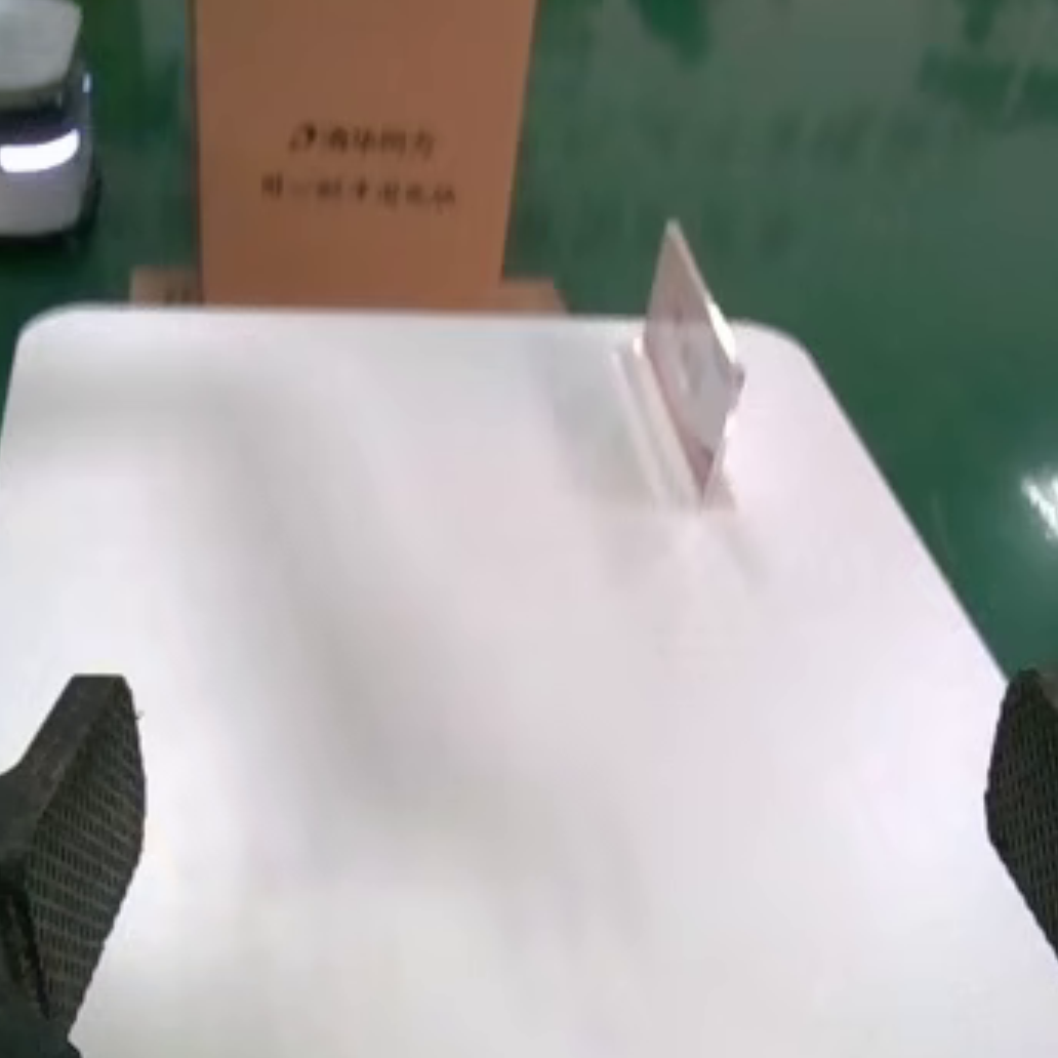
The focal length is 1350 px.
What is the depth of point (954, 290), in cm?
273.1
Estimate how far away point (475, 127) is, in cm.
163.1
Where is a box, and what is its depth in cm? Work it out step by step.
Position in the image: (358, 50)
Opposite edges: (195, 101), (521, 101)
Apparent size = 521 - 195 = 326 px
Real size ≈ 38.5 cm
Distance = focal length · real size / apparent size = 1350 · 38.5 / 326 = 159.4 cm
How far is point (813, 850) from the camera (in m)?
0.63
